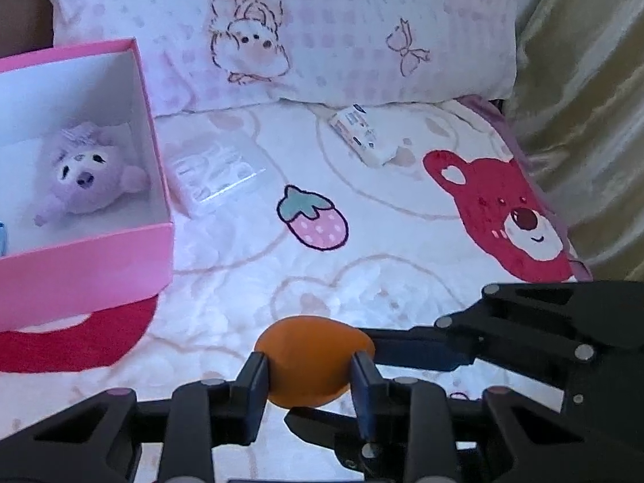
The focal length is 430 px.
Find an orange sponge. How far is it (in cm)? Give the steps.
Position in the image: (310, 351)
Opposite edges: (305, 315), (330, 401)
Span in the image = √((330 − 305)² + (401 − 315)²) = 90 px
Physical span ≈ 3.1 cm
Distance from the camera = focal length × physical span ÷ span in the image = 430 × 3.1 ÷ 90 = 14.8 cm
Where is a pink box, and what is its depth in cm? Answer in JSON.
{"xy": [109, 258], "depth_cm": 25.9}
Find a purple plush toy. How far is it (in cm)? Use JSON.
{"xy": [90, 174], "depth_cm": 33.2}
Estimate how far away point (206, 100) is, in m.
0.442
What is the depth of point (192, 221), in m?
0.390
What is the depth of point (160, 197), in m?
0.287
